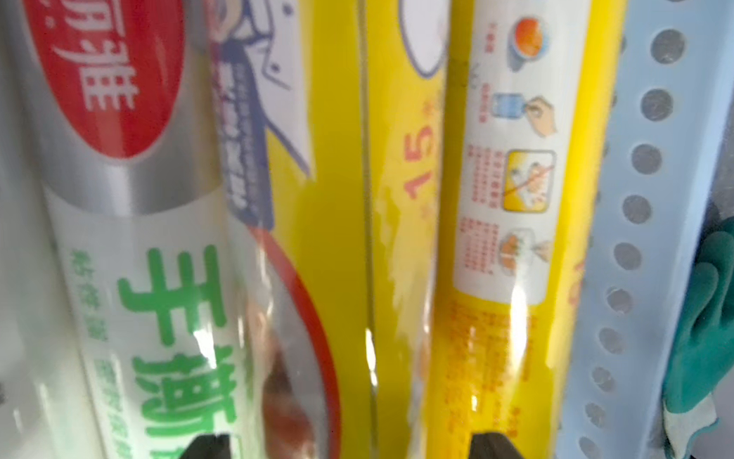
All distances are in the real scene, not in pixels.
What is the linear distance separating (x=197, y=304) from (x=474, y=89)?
6.9cm

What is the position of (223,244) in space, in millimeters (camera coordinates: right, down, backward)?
(-30, 3, -97)

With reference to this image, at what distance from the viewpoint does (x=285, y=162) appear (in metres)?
0.07

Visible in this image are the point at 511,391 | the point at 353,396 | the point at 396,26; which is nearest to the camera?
the point at 396,26

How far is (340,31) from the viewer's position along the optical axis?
0.06 meters

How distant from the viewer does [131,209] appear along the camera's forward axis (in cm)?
8.6

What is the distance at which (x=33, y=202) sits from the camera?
0.08 meters

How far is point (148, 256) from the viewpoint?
0.09 meters

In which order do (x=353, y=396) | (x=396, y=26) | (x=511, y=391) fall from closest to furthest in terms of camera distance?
(x=396, y=26) < (x=353, y=396) < (x=511, y=391)

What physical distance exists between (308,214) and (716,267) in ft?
1.19

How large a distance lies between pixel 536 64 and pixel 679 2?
69 millimetres

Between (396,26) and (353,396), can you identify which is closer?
(396,26)

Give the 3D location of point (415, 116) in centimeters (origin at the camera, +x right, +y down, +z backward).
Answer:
(0.7, -1.6, -7.1)

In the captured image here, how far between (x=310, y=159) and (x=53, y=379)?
2.84 inches

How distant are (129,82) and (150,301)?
0.133 ft

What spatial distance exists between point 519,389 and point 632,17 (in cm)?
10.0

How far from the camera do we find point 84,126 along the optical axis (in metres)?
0.08

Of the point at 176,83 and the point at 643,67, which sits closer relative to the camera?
the point at 176,83

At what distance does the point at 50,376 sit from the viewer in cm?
9.4

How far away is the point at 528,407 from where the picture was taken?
120mm

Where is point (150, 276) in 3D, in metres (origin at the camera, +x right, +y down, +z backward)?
(-0.043, 0.009, -0.092)

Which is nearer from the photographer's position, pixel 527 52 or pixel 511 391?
pixel 527 52

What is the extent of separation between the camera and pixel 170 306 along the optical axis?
9.5cm
